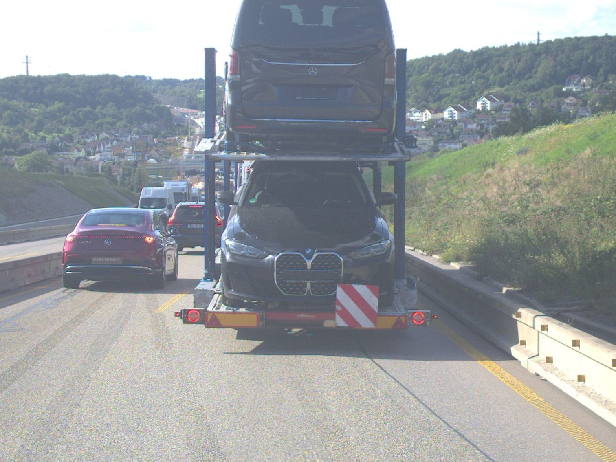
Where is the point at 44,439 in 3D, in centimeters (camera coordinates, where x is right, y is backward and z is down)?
(-172, -908, 135)

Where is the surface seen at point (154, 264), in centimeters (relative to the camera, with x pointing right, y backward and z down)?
(-264, -2395, 57)

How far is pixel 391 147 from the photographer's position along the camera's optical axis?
14891 mm

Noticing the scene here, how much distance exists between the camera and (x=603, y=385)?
10247mm

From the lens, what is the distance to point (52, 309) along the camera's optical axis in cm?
1994

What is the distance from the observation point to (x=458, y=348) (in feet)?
48.6

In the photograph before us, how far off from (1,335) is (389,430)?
7705mm

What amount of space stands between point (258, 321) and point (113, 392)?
3.02 metres

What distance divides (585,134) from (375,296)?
62299mm

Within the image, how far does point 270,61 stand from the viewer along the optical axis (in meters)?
14.4

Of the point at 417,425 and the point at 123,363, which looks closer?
the point at 417,425

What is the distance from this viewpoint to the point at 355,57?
47.3ft

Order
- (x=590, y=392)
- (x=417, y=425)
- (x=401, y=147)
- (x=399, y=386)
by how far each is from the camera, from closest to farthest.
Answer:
(x=417, y=425)
(x=590, y=392)
(x=399, y=386)
(x=401, y=147)

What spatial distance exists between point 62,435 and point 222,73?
8820mm

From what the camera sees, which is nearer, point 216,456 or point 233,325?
point 216,456

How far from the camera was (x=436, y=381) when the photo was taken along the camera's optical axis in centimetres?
1219

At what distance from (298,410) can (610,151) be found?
50007mm

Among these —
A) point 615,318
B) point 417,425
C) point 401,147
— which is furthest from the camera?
point 615,318

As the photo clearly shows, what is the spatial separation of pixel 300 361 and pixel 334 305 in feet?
6.62

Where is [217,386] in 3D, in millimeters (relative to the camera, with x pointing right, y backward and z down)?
(-760, -11759, 1302)

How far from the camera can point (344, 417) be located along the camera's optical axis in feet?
33.3

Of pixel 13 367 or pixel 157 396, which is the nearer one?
pixel 157 396

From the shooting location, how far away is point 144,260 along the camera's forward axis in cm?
2391
